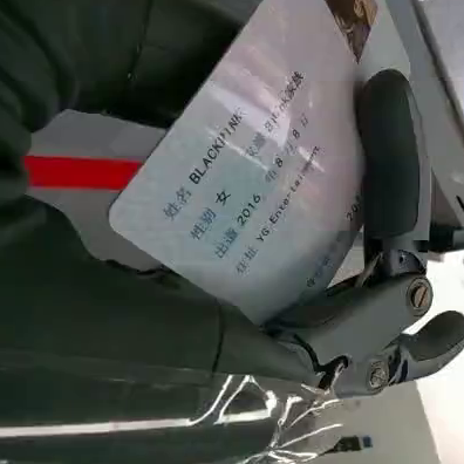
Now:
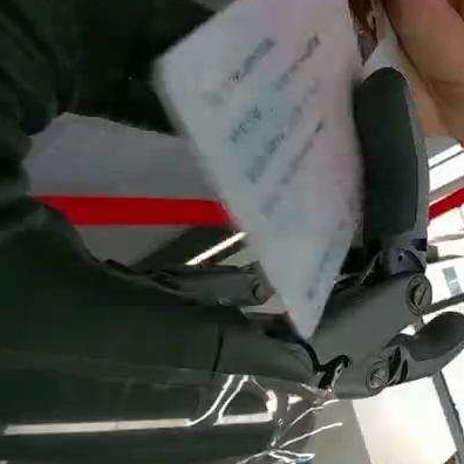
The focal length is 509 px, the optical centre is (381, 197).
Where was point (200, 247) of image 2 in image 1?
hidden
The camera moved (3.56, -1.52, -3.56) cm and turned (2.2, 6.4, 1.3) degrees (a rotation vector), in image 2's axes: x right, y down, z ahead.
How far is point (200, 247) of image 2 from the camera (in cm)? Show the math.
Same point in image 1: hidden, so can't triangulate
Depth by eye ≈ 351.7 cm
